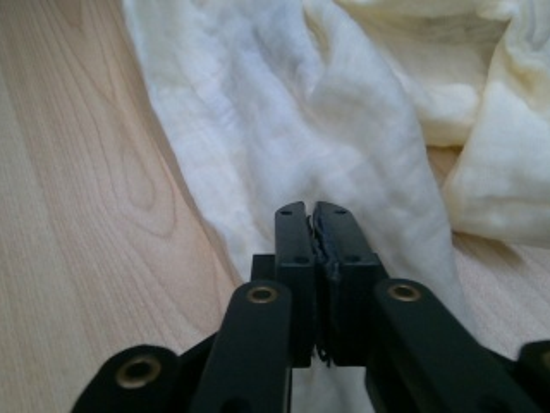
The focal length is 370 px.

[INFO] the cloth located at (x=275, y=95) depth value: 12.5 centimetres.
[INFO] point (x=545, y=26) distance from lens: 12.7 centimetres.
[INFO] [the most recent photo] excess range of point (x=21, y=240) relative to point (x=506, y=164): 2.4 centimetres.
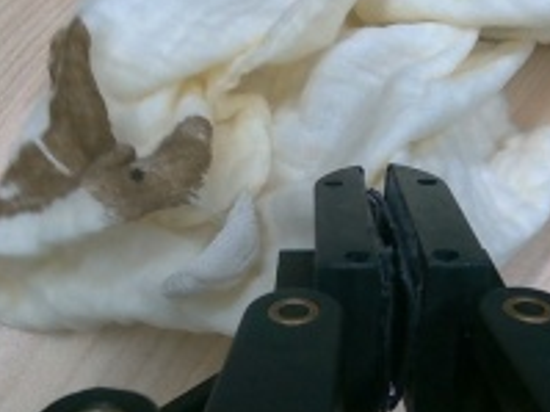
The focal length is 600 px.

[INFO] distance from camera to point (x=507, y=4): 14.7 centimetres.
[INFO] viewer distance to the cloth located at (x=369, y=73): 13.5 centimetres.
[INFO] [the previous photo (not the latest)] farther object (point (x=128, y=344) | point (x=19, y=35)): Point (x=19, y=35).
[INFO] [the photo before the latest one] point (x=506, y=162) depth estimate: 10.9 centimetres.
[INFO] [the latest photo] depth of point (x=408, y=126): 13.2 centimetres.
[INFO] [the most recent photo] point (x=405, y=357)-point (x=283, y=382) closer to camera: Point (x=283, y=382).
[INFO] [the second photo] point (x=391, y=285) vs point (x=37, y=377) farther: Point (x=37, y=377).
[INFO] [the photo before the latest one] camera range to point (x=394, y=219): 9.7 centimetres.
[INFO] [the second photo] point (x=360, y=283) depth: 7.9 centimetres.
